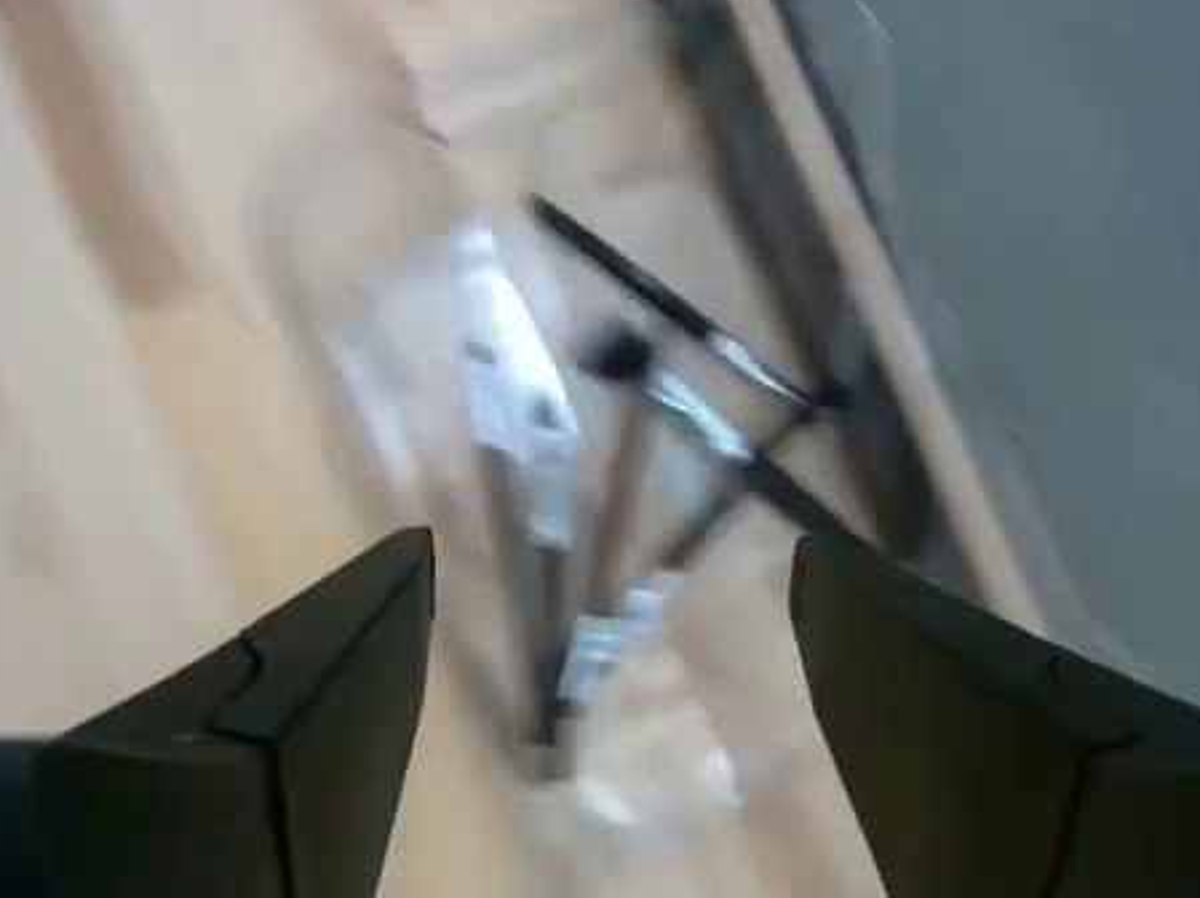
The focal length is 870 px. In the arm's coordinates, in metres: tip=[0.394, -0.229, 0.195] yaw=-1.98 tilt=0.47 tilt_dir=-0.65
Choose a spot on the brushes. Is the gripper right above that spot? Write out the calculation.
Brushes: at (621, 493)
Going straight down, the gripper lands at: (494, 525)
Error right in the picture ≈ 0.045 m
Error up in the picture ≈ 0.012 m
Picture right, in the arm's axes = (cos(yaw), sin(yaw)) = (cos(-1.98), sin(-1.98)) = (-0.398, -0.917)
Picture up, in the arm's axes = (-sin(yaw), cos(yaw)) = (0.917, -0.398)
Move = error right × picture right + error up × picture up = 0.045 × (-0.398, -0.917) + 0.012 × (0.917, -0.398) = (-0.007, -0.046) m
Goal = tip + move = (0.394, -0.229) + (-0.007, -0.046) = (0.387, -0.275) m
Distance to move = √((-0.007)² + (-0.046)²) = 0.047 m
Lined up (within 0.02 m)? 0.047 ≥ 0.02, so no
